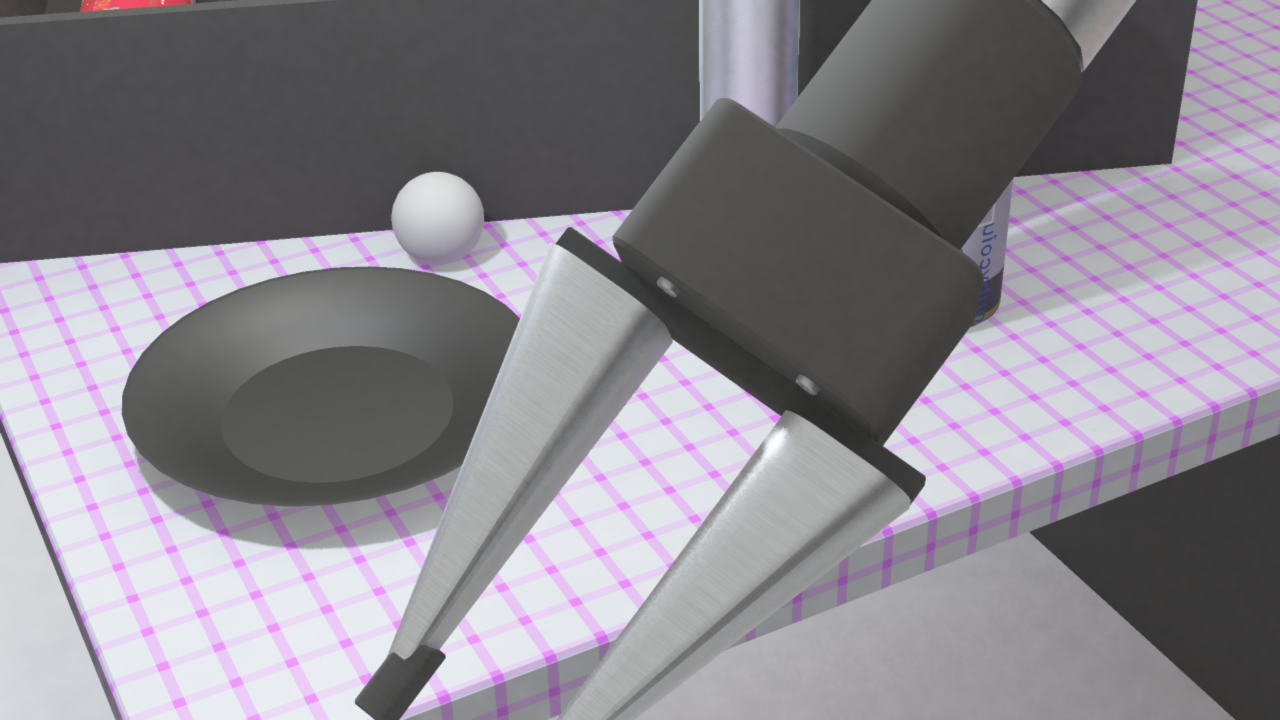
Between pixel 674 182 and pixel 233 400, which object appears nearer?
pixel 674 182

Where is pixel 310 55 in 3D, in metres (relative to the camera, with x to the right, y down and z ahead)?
(-0.149, -0.138, 0.836)

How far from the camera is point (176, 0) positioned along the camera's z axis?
991mm

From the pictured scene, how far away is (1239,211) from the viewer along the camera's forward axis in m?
0.889

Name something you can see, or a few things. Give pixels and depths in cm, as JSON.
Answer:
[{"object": "ball", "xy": [437, 218], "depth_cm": 83.7}]

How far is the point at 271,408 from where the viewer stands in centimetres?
76.7

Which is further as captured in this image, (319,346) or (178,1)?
(178,1)

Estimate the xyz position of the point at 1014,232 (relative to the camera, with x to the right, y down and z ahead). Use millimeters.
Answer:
(178, -61, 878)

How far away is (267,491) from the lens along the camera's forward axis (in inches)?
27.76

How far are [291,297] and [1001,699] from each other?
3.999 feet

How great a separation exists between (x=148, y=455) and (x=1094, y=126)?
0.483 m

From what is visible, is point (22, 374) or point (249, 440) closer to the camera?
point (249, 440)

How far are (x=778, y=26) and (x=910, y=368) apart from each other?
444 millimetres

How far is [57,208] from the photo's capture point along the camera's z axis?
33.96 inches

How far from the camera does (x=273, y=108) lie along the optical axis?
848 mm

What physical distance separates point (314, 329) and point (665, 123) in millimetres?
197

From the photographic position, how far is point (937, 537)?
2.344 feet

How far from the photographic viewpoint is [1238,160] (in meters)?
0.930
